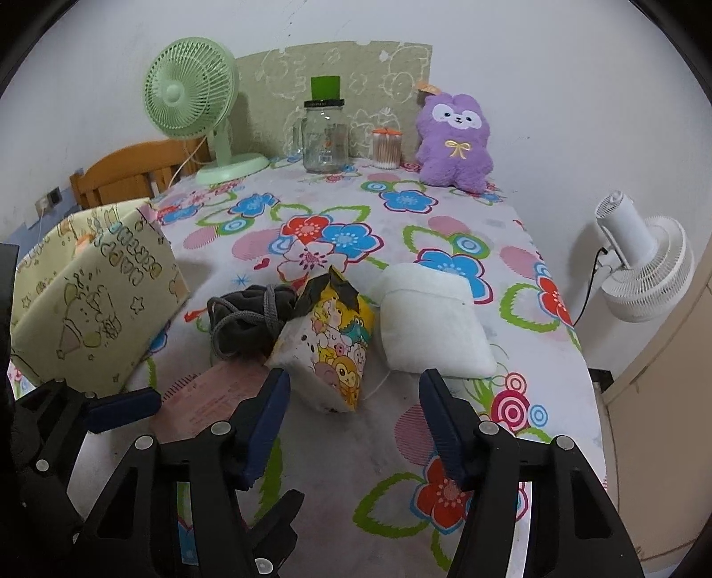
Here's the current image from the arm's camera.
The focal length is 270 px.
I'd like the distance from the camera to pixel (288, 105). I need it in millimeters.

It's about 483 mm away.

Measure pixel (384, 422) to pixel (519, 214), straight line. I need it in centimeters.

Roughly 61.0 cm.

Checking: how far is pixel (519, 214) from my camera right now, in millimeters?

The depth is 535 mm.

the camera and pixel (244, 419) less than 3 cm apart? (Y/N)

N.

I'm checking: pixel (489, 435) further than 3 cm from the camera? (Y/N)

Y.

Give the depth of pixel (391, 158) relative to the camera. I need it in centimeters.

46.6 cm, roughly.

